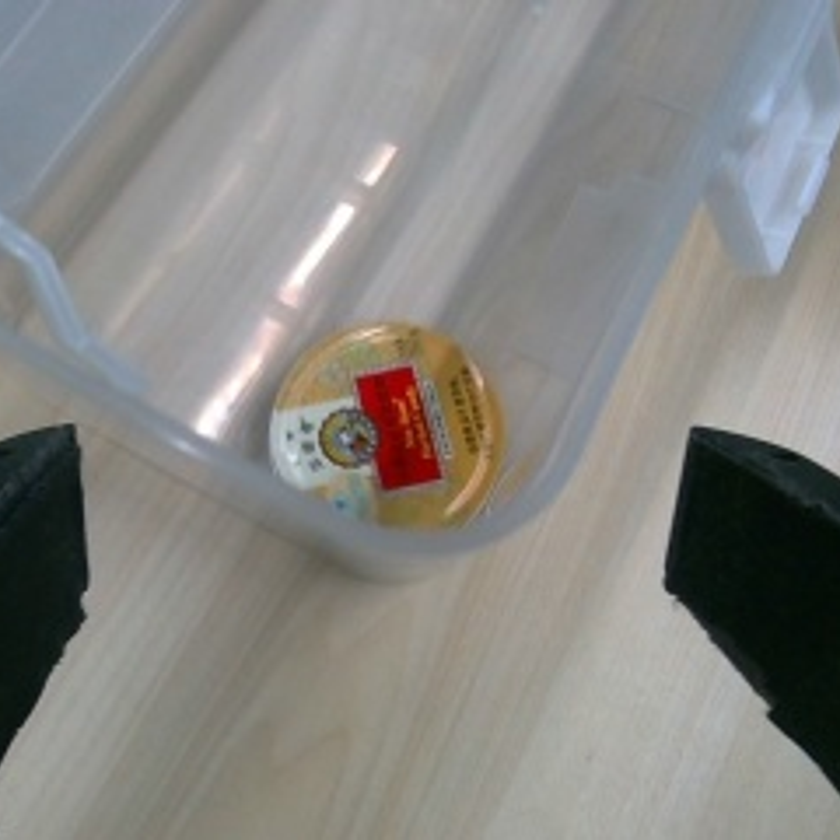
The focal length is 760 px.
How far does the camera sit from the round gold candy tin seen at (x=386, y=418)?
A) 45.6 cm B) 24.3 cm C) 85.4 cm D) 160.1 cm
B) 24.3 cm
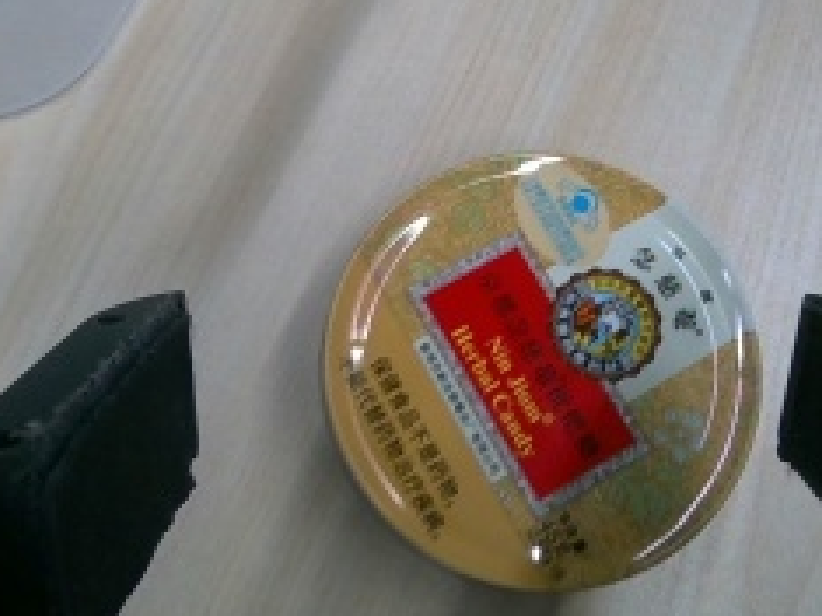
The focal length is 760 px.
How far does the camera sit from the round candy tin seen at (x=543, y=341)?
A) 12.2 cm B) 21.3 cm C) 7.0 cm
A) 12.2 cm
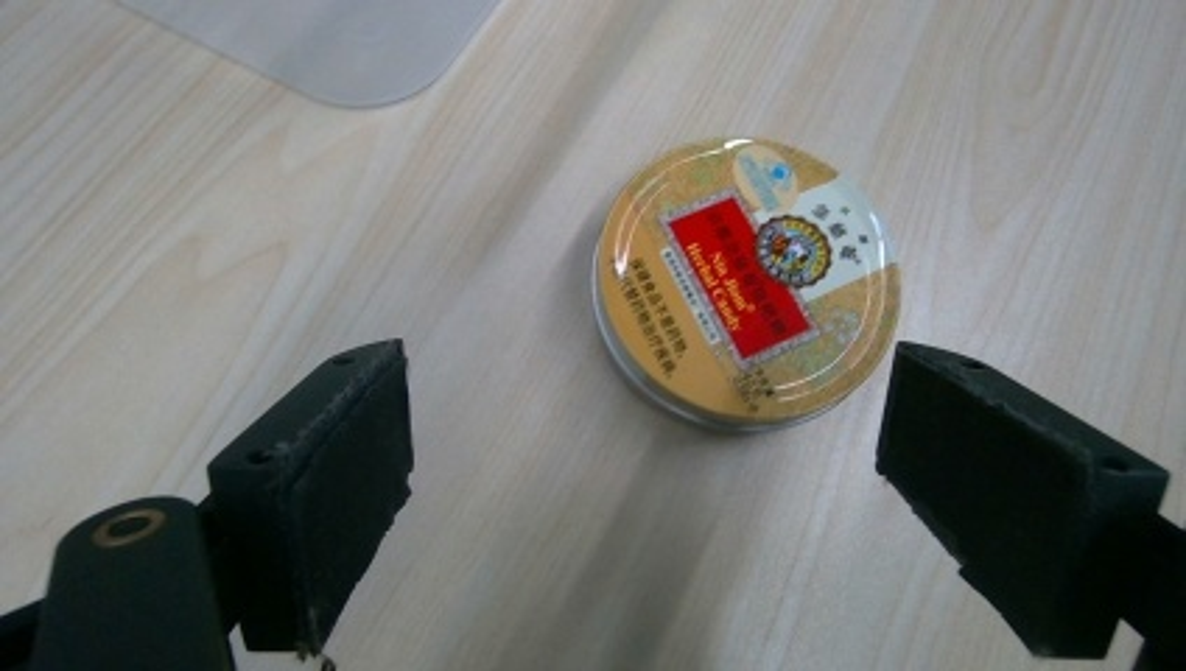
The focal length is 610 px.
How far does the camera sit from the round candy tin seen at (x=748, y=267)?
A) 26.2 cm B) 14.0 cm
B) 14.0 cm
